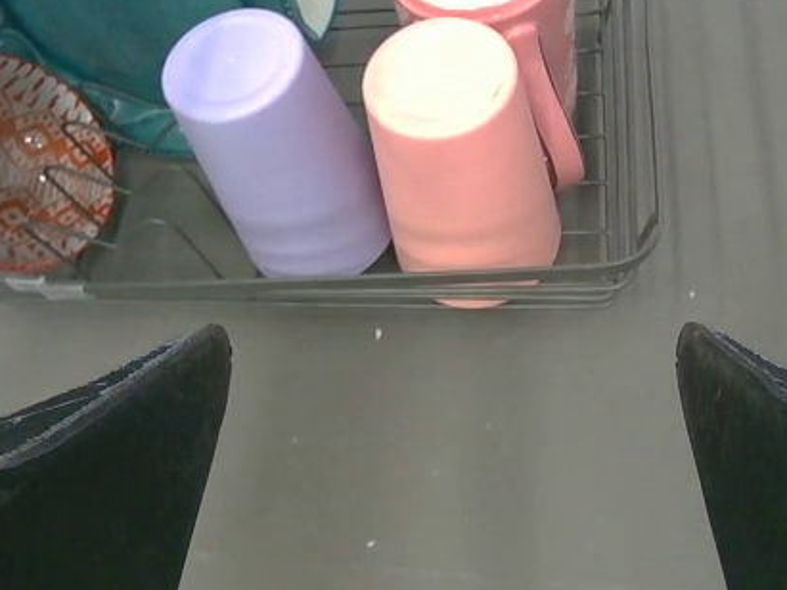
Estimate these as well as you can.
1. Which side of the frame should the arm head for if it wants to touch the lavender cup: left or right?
left
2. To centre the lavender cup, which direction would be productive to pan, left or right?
left
